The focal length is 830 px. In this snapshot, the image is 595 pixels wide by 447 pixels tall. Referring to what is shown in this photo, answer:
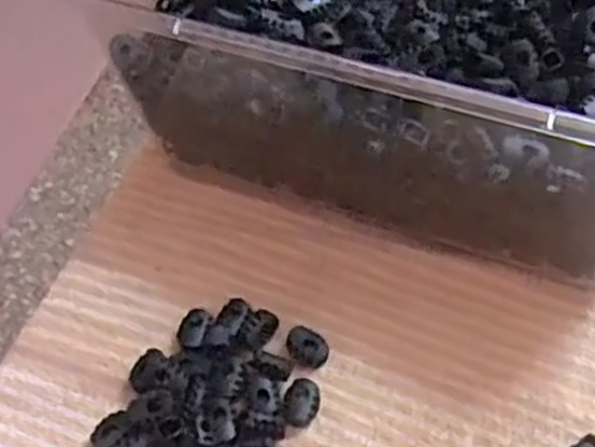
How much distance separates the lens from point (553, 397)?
39.6 cm

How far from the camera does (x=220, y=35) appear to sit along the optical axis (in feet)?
1.123

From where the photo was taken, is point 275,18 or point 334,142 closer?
point 334,142

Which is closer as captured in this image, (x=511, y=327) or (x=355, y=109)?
(x=355, y=109)

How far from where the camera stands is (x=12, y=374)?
419 mm

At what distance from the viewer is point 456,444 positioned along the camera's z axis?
0.387 m

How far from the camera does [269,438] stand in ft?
1.258

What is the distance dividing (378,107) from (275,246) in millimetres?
113

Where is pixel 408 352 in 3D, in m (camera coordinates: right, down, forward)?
(0.055, 0.064, 0.414)

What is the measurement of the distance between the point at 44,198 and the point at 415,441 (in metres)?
0.850

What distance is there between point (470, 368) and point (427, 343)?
0.080 ft

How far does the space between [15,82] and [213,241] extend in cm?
120.8

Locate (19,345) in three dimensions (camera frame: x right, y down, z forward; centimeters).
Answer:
(-14.3, 6.3, 42.6)

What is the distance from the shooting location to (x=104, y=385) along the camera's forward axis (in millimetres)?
405

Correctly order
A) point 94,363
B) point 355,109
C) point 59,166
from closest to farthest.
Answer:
point 355,109 → point 94,363 → point 59,166

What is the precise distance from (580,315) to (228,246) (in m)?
0.186

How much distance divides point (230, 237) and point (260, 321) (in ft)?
0.203

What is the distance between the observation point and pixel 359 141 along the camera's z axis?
1.269ft

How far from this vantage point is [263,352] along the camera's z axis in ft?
1.342

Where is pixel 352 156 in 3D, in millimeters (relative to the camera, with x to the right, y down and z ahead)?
(26, -32, 397)

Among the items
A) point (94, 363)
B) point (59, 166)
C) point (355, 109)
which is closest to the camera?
point (355, 109)

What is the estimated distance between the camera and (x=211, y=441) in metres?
0.382

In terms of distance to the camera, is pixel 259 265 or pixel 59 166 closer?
pixel 259 265
